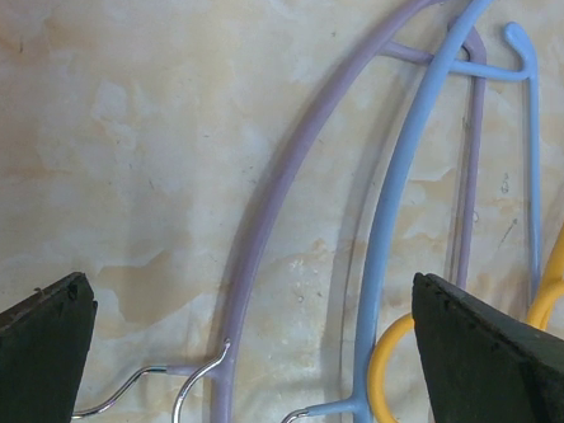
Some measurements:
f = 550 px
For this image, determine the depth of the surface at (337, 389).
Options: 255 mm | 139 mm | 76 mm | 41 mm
255 mm

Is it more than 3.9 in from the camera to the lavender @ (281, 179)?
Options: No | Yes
Yes

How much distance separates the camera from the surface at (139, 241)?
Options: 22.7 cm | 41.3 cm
22.7 cm

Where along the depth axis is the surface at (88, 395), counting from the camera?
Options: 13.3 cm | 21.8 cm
21.8 cm

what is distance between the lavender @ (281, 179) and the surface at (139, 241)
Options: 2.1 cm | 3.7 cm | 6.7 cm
6.7 cm

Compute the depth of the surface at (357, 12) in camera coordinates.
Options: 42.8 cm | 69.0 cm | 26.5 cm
26.5 cm

